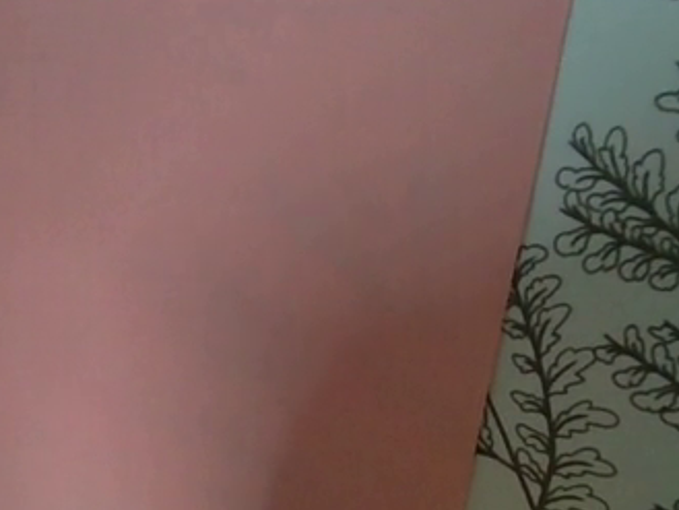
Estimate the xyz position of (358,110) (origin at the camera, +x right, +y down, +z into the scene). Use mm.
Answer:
(2, -14, 80)

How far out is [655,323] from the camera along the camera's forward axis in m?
0.072

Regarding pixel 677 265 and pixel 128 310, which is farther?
pixel 128 310

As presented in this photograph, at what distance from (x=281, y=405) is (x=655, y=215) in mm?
42

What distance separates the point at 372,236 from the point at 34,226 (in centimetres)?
4.5

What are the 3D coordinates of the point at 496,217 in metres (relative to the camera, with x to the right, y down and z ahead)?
(0.014, -0.003, 0.076)

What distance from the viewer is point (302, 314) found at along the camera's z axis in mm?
86

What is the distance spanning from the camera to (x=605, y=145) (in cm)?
7.2

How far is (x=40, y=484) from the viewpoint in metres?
0.107

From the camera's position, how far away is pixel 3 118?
9.8 centimetres

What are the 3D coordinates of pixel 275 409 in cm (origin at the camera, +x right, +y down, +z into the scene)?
(-0.7, 1.7, 8.9)

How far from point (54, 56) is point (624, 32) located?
6.2 centimetres

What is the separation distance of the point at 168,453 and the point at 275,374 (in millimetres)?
20

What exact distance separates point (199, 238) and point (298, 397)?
21 millimetres

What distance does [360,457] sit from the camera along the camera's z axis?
86 mm

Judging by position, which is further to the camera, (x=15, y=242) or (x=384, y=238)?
(x=15, y=242)

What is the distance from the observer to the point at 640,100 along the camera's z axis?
7.0cm

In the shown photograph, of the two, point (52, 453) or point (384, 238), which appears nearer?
point (384, 238)

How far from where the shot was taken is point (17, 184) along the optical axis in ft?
0.325

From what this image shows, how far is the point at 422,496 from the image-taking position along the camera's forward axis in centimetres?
8.4

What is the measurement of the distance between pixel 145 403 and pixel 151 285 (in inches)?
0.59
